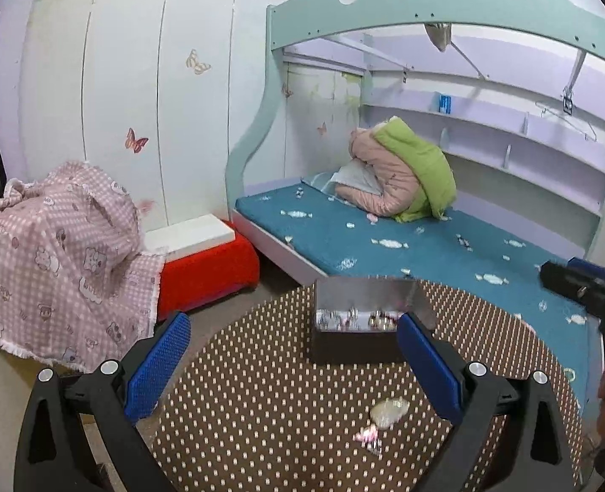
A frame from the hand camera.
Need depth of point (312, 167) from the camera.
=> Approx. 5.9 feet.
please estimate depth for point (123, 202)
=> Approx. 2.8 feet.
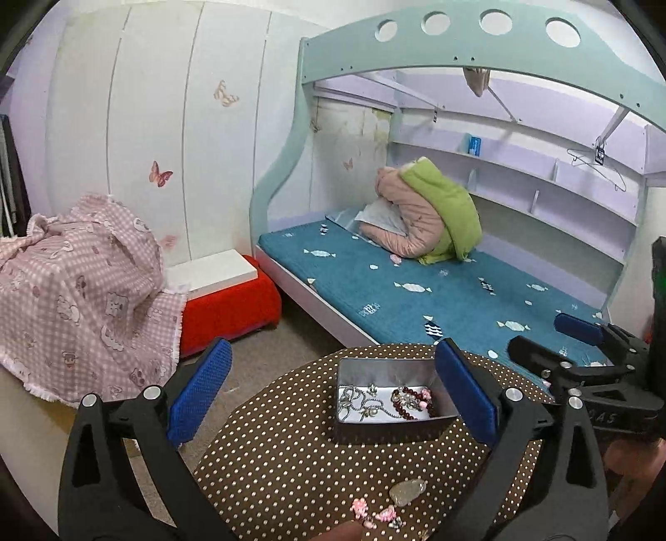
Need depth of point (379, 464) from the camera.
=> Approx. 0.8 feet.
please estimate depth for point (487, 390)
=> Approx. 0.2 feet.
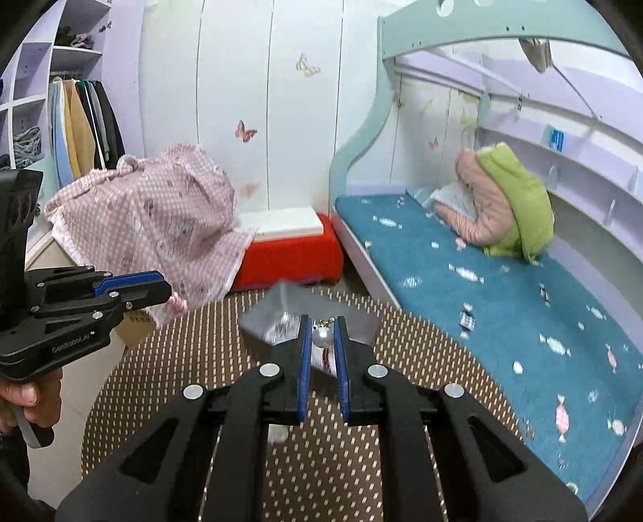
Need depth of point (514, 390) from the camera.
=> Approx. 1.5 feet.
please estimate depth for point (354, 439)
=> Approx. 0.7 feet.
